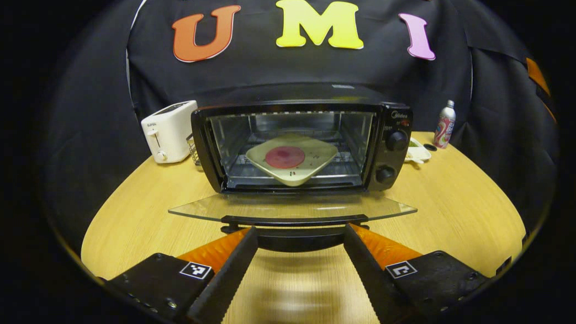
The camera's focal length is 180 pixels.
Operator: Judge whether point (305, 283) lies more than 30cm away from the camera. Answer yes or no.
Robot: No.
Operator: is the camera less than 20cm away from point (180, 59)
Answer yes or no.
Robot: No.
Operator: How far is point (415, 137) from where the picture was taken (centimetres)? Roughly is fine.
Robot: It's about 50cm away.
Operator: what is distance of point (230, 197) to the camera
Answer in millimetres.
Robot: Its depth is about 326mm.
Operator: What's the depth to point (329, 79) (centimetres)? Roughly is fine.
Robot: The depth is 56cm.
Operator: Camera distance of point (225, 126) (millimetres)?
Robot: Roughly 291mm.
